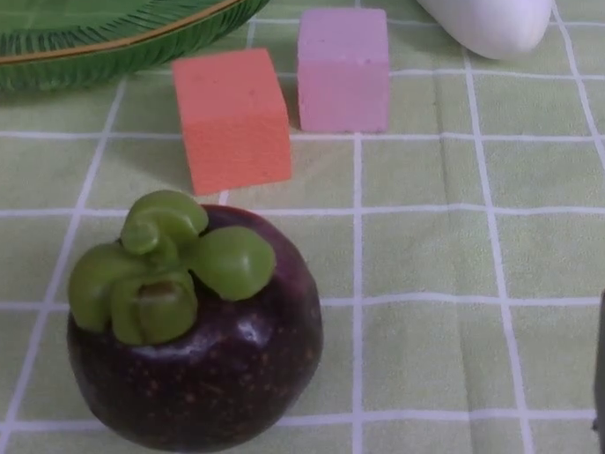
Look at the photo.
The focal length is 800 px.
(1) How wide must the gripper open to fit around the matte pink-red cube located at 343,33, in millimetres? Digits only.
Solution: 34
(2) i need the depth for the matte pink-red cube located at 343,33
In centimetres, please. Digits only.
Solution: 30
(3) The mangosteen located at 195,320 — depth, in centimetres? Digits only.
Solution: 19
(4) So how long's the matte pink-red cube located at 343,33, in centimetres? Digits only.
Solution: 5
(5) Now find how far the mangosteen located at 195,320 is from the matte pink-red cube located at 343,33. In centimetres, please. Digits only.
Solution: 14
